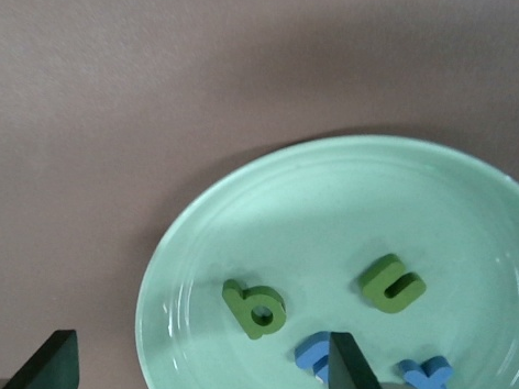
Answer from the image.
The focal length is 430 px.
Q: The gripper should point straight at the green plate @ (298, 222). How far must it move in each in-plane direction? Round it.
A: Right: 4 centimeters, then up: 5 centimeters
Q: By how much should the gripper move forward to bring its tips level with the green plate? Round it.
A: 4 centimeters
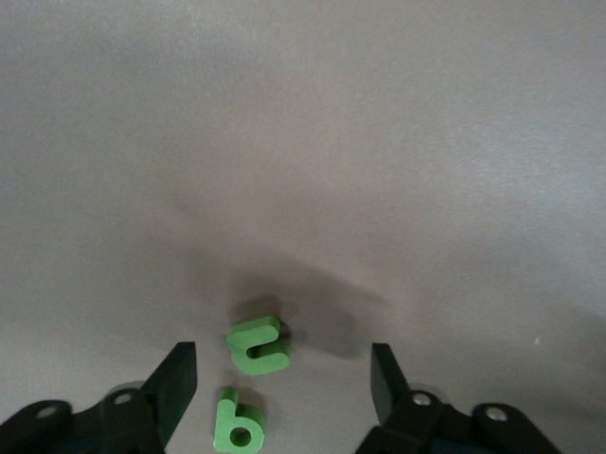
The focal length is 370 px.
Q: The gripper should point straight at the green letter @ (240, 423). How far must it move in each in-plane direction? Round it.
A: Left: 2 centimeters, then down: 3 centimeters
